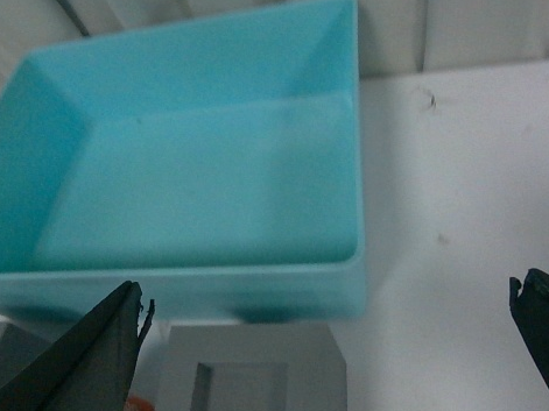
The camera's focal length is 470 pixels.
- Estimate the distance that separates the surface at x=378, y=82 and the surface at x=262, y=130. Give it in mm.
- approx. 121 millimeters
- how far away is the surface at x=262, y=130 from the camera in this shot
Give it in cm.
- approx. 44.1 centimeters
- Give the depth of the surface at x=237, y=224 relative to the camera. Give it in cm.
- approx. 39.2 centimeters
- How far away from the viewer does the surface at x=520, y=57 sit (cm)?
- approx. 41.1 centimeters
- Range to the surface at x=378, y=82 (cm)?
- approx. 44.3 centimeters
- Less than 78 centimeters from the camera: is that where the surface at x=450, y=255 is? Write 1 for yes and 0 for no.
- 1
